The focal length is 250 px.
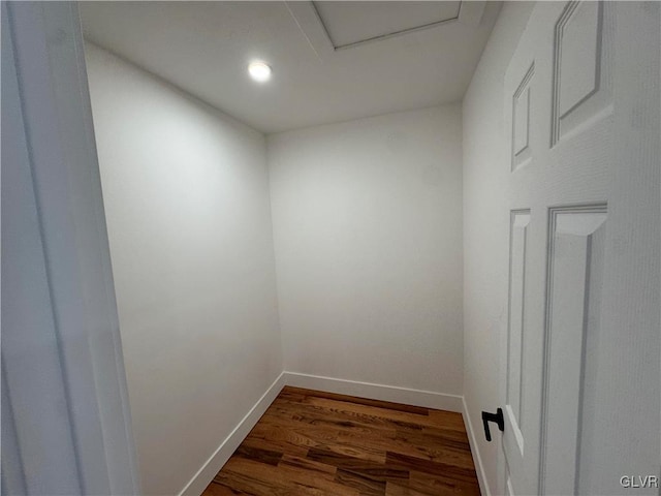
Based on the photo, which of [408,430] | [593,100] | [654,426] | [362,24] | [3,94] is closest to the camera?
[654,426]

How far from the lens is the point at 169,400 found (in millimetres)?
1310

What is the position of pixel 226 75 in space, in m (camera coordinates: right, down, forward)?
(-0.56, -0.92, 1.34)

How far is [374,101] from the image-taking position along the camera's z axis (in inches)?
67.1

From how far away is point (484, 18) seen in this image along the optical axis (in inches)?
40.6

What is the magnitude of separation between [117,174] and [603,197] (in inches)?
60.0

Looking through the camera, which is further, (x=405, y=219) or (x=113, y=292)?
(x=405, y=219)

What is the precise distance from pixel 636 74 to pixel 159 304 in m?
1.62

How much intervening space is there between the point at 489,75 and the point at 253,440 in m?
2.61

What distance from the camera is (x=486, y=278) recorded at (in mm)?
1269

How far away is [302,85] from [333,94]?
0.72 feet

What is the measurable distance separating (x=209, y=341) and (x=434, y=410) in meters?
1.80

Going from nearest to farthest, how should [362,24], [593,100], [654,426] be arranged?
[654,426], [593,100], [362,24]

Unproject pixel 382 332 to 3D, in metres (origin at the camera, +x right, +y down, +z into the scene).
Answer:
(0.44, 0.70, 2.09)

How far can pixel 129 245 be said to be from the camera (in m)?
1.15

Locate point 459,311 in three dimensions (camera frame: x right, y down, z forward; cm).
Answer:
(98, 48, 190)

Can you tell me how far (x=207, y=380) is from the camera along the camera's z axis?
5.07 feet

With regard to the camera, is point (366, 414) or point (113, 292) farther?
point (366, 414)

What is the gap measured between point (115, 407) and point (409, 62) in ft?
5.55

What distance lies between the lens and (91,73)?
40.1 inches

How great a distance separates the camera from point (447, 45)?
1194mm

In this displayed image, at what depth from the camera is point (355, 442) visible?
1.73 m

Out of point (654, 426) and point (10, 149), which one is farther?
point (10, 149)
